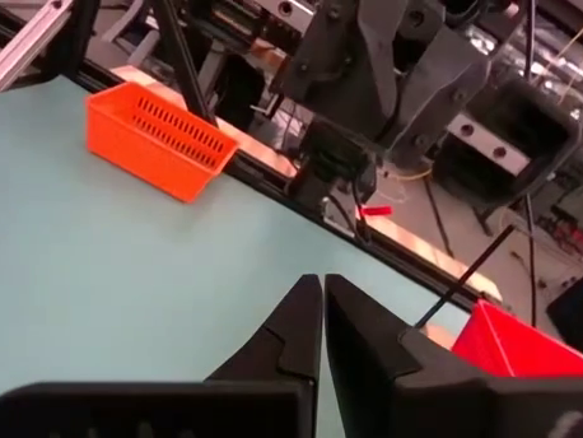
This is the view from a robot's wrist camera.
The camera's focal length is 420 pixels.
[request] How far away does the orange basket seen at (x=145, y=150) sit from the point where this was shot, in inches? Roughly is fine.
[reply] 16
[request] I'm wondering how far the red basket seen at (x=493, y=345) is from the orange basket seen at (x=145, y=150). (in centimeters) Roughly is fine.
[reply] 36
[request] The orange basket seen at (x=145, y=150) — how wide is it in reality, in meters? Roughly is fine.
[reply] 0.14
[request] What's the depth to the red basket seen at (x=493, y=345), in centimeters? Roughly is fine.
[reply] 34
